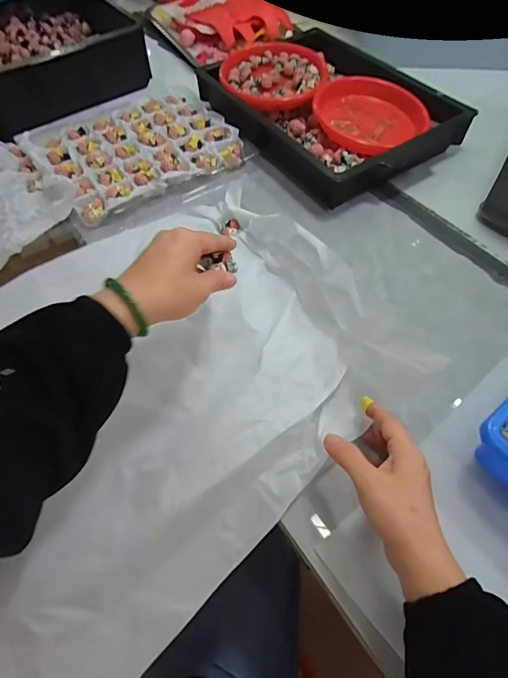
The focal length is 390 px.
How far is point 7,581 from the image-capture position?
0.286 m

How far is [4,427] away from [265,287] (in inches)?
11.31

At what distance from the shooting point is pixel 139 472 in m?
0.346

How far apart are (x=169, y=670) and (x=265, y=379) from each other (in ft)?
1.105

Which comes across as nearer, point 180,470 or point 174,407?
point 180,470

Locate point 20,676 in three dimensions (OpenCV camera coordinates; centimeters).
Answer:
(-16.7, 24.1, 27.8)

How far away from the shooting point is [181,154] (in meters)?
0.608

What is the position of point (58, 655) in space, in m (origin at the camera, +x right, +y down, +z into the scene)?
(-0.145, 0.234, 0.288)

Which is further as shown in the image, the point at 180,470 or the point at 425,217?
the point at 425,217

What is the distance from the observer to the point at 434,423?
384 mm

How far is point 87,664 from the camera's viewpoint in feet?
0.959

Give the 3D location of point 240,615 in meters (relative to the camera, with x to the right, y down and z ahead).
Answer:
(-0.016, 0.332, 0.468)

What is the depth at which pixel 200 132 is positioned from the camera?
0.638 meters

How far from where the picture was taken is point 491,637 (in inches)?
9.28

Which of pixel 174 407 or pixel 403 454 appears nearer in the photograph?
pixel 403 454

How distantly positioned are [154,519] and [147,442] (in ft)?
0.219

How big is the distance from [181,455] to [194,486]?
0.093 feet

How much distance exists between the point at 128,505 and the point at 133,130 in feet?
1.925

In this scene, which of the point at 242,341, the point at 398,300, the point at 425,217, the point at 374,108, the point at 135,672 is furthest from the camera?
the point at 374,108

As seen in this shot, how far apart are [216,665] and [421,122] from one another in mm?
787

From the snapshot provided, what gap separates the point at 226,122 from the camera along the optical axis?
645 mm

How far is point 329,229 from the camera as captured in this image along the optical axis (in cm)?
54.3

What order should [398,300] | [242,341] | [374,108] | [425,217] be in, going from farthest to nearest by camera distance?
[374,108] → [425,217] → [398,300] → [242,341]
